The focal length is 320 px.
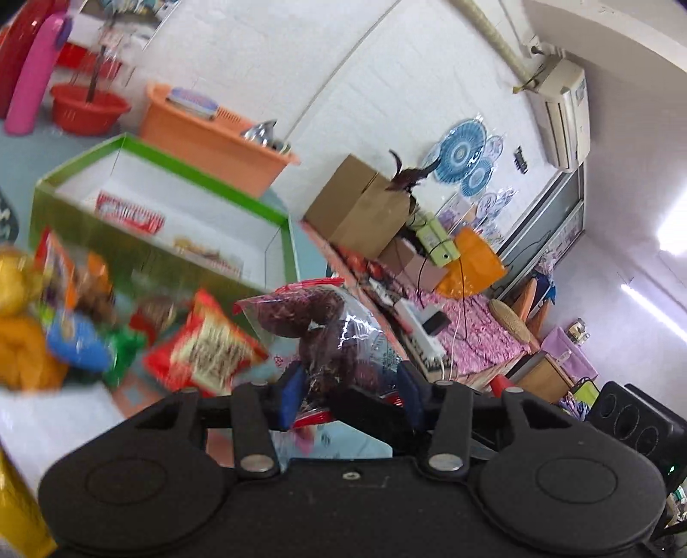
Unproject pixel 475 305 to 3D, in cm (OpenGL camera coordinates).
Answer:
(68.1, -6.1, -167.5)

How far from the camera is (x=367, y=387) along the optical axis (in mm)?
144

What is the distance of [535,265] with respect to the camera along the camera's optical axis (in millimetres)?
2671

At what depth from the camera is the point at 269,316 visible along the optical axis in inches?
6.28

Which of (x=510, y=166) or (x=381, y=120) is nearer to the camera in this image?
(x=381, y=120)

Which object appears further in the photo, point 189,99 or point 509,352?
point 509,352

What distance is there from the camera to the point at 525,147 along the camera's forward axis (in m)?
1.344

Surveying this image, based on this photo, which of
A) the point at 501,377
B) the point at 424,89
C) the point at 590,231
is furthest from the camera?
the point at 590,231

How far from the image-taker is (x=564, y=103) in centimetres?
94.3

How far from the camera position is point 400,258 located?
1.047 meters

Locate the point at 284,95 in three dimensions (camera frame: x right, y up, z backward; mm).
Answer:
(-164, 482, -655)

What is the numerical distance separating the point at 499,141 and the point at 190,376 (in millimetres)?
1470

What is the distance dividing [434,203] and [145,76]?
1154mm

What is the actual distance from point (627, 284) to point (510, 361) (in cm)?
248.3

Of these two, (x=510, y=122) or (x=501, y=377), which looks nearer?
(x=510, y=122)

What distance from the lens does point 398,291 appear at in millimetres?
978

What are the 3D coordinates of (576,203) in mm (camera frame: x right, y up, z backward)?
(2054, 837, -2329)

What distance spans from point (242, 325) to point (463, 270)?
117.5cm

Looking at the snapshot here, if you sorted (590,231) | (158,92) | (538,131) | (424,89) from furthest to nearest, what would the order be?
(590,231), (538,131), (424,89), (158,92)

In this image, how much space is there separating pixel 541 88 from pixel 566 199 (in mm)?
1537

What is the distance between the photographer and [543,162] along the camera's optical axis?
5.036 feet

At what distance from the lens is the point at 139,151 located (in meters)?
0.322

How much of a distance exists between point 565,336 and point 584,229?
59.35 inches
